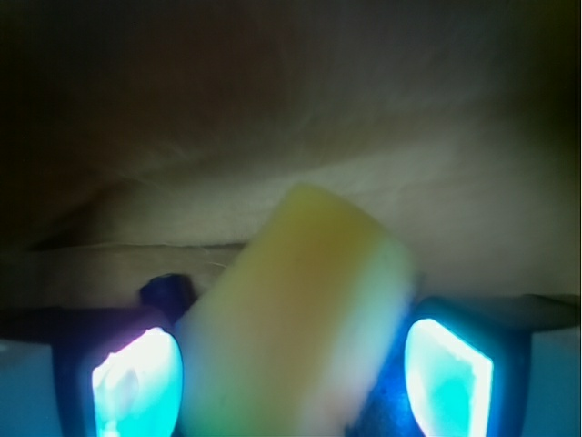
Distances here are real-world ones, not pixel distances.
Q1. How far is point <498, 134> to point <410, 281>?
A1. approx. 5.1 centimetres

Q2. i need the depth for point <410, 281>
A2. approx. 8.9 centimetres

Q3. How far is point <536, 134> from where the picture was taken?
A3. approx. 8.2 centimetres

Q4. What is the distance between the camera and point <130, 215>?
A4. approx. 9.7 centimetres

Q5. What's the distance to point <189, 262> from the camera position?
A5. approx. 9.7 centimetres

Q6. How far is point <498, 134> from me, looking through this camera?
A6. approx. 8.4 centimetres

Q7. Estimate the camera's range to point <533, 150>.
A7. approx. 8.3 centimetres

